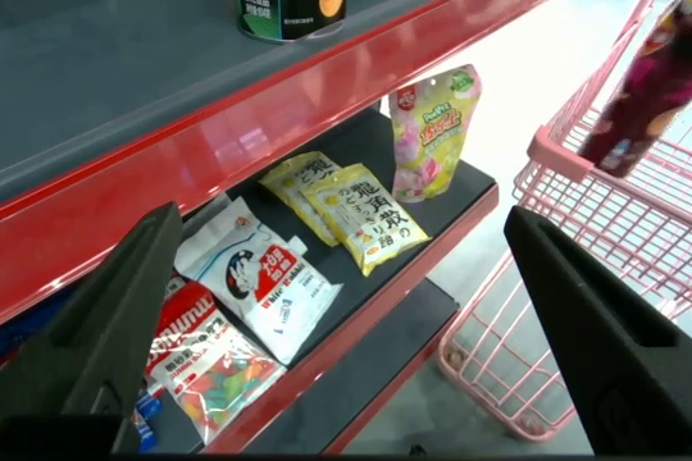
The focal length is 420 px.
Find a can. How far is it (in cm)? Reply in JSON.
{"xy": [273, 19], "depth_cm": 22.6}
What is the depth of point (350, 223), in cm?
65.0
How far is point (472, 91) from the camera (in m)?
0.641
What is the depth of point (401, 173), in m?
0.677
